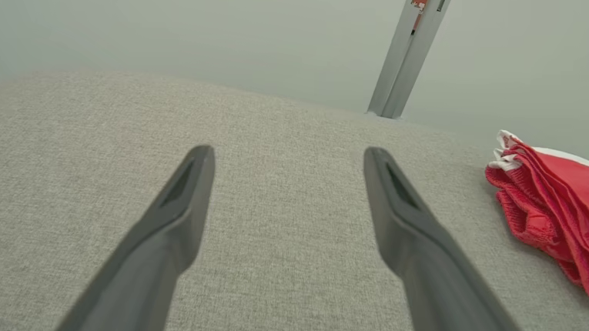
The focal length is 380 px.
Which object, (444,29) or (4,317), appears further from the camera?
(444,29)

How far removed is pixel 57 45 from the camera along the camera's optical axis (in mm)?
711

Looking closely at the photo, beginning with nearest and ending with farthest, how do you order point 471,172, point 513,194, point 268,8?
point 513,194 < point 471,172 < point 268,8

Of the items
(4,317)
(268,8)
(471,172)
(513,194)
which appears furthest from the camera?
(268,8)

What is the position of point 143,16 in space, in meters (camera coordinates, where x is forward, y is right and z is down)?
(0.682, -0.287, -0.284)

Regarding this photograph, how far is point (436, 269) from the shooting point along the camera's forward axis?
72mm

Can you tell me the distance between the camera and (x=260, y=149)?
343mm

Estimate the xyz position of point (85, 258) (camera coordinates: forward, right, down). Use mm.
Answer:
(220, -124, 55)

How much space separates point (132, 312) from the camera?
0.06 metres

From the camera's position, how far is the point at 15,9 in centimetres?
67.1

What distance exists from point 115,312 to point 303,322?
17.3 centimetres

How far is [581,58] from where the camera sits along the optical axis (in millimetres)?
737

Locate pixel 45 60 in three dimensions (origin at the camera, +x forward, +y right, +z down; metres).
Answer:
(0.726, -0.511, -0.215)

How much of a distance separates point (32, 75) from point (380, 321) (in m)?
0.43

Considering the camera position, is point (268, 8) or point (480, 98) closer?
point (268, 8)

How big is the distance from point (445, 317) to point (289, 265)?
188mm

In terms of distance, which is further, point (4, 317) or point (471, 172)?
point (471, 172)

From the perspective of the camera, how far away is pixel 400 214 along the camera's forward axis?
82 millimetres

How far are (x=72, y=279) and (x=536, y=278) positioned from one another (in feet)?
1.03

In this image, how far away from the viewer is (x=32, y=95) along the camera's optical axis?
0.36 m

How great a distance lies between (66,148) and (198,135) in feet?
0.36

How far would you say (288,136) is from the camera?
0.37 m

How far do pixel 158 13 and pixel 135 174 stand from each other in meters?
0.51
